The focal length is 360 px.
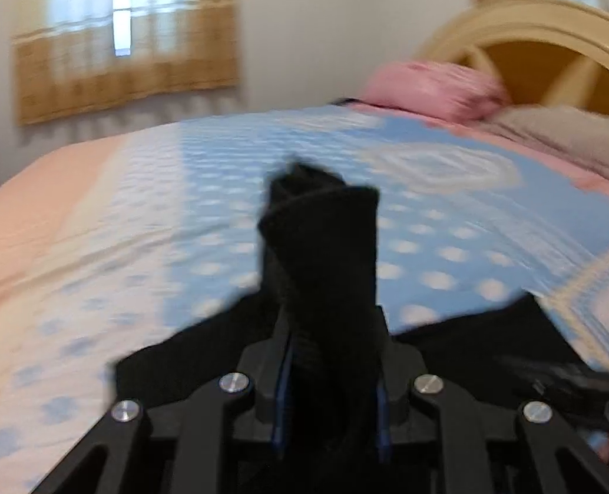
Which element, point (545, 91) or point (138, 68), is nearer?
point (545, 91)

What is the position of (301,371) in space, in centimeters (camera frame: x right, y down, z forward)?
(-0.1, 3.5, 9.6)

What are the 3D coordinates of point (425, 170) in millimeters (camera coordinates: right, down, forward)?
(235, -149, 665)

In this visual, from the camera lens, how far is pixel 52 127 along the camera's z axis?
1.81 m

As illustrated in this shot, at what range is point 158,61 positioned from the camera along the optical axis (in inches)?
72.29

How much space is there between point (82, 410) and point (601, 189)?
2.921 ft

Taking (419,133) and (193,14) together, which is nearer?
(419,133)

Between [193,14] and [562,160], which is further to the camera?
[193,14]

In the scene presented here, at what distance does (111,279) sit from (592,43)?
1398 millimetres

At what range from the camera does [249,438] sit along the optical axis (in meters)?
0.07

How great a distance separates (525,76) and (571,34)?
0.30 m

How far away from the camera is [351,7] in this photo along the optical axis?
2.07 meters

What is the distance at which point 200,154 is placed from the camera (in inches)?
33.78

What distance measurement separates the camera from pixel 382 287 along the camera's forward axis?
34.3 centimetres

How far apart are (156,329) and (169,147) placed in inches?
31.61

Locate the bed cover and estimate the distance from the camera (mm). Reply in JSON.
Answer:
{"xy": [48, 264], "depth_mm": 400}

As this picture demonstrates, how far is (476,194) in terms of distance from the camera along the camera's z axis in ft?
1.82

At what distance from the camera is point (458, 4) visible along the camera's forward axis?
4.415 feet

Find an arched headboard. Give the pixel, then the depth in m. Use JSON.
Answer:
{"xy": [578, 59], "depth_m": 0.837}
